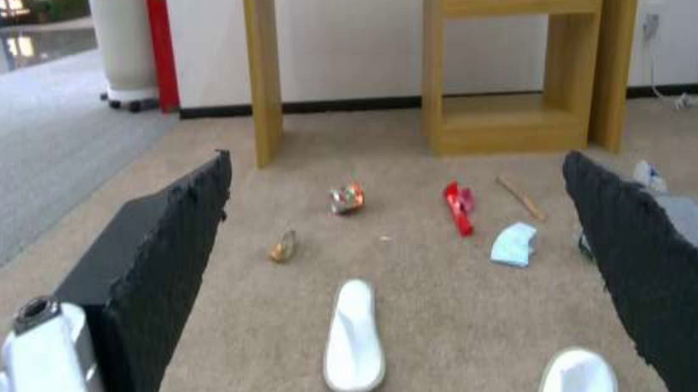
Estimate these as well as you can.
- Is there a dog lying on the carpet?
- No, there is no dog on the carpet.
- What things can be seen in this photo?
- There are white slippers, a crushed can, a red wrapper, a light blue mask, a stick and wooden furniture on a carpeted floor.
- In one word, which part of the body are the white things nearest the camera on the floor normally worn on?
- Feet
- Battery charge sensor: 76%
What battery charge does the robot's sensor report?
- The sensor reports a battery charge of 76%.
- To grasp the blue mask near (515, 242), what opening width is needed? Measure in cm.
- 9.0 centimetres.
